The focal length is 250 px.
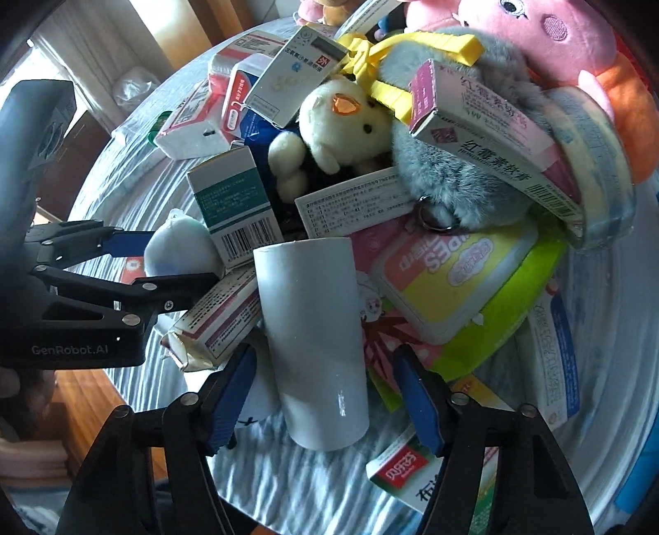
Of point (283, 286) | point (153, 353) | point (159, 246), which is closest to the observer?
point (283, 286)

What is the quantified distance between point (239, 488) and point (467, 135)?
0.244 metres

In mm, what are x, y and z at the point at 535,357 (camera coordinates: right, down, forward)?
(133, 47, 114)

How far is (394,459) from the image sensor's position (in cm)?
11.4

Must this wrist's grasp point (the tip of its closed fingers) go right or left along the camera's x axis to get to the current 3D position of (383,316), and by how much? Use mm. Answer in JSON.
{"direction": "right", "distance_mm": 32}

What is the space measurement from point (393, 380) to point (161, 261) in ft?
0.469

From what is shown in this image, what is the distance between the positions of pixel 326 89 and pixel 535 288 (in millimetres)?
152

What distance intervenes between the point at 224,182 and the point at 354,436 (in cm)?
14.3

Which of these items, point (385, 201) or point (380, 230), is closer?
point (385, 201)

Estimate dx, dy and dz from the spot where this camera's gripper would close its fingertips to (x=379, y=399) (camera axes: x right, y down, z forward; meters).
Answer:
(0.033, 0.037, 0.015)

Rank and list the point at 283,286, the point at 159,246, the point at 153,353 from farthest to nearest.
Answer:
the point at 153,353 → the point at 159,246 → the point at 283,286

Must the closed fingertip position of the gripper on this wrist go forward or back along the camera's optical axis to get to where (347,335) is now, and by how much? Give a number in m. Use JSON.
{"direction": "back", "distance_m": 0.025}

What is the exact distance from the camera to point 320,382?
0.103 meters

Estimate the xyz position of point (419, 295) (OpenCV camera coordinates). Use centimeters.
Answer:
(5.1, 0.7, 12.9)

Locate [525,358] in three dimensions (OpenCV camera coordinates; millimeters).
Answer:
(133, 50, 124)

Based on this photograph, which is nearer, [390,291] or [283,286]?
[283,286]

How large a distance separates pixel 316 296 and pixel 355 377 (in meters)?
0.042

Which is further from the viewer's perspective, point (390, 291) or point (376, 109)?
point (390, 291)

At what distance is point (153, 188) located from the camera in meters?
0.245

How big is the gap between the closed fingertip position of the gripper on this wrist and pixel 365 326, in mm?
27

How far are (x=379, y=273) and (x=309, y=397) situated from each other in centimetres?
7.7

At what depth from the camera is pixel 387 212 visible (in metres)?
0.124

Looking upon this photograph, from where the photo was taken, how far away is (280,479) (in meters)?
0.137

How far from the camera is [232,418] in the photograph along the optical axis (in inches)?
3.18

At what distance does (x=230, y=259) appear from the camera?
0.418 feet

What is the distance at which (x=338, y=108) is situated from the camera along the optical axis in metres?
0.101

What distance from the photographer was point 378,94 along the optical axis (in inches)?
3.85
